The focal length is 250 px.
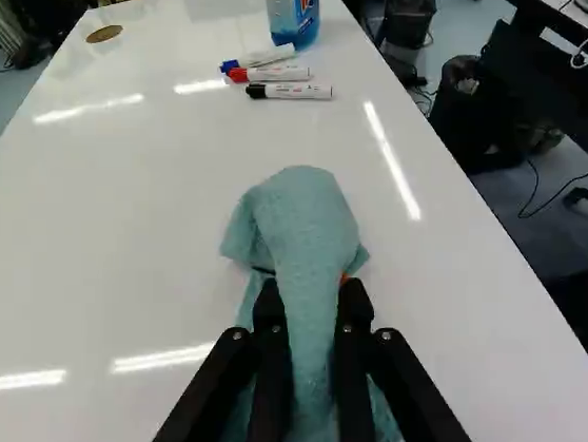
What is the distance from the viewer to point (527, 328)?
0.173 meters

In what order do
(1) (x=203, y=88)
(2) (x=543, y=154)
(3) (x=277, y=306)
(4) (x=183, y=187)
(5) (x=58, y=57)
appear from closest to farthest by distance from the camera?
1. (3) (x=277, y=306)
2. (4) (x=183, y=187)
3. (1) (x=203, y=88)
4. (5) (x=58, y=57)
5. (2) (x=543, y=154)

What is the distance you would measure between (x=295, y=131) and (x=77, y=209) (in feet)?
0.838

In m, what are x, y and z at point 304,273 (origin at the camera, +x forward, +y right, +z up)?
(0.133, 0.006, -0.028)

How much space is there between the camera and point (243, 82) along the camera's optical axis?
38.8cm

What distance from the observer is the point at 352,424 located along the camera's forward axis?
3.33 inches

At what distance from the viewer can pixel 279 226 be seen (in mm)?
152

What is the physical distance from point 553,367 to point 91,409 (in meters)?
0.326

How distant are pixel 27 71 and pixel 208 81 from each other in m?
3.264

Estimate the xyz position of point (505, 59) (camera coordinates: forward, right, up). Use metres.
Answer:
(0.597, 0.530, 0.405)

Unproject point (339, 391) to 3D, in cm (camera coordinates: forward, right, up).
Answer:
(9.6, 1.8, -6.7)

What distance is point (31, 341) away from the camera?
0.679ft

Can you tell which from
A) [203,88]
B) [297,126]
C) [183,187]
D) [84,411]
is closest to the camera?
[84,411]

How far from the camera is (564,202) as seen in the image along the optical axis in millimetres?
1057

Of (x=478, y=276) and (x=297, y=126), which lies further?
(x=297, y=126)

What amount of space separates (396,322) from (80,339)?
24.8 cm

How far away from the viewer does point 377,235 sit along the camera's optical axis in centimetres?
22.8

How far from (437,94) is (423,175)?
43.07 inches

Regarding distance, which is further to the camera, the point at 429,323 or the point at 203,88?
the point at 203,88

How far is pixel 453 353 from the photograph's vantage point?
0.559 feet

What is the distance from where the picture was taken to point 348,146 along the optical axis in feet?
0.970

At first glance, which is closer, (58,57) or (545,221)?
(58,57)

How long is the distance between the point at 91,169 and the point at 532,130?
1.616m
